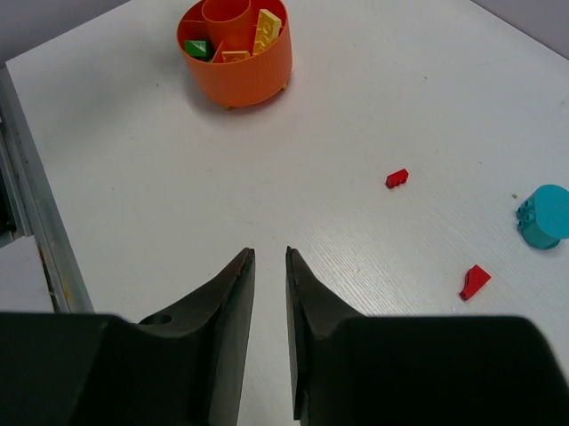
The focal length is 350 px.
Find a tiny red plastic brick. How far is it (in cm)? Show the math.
Position in the image: (476, 277)
Endpoints: (459, 295), (483, 271)
Apparent span = √((483 − 459)² + (295 − 271)²) = 34 px
Actual span ≈ 3.5 cm
Distance = focal length × actual span / apparent span = 350 × 3.5 / 34 = 36.0 cm
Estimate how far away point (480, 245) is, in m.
0.381
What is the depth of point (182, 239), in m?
0.429
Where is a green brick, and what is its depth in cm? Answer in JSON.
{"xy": [196, 48], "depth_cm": 46.2}
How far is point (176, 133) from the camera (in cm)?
50.4
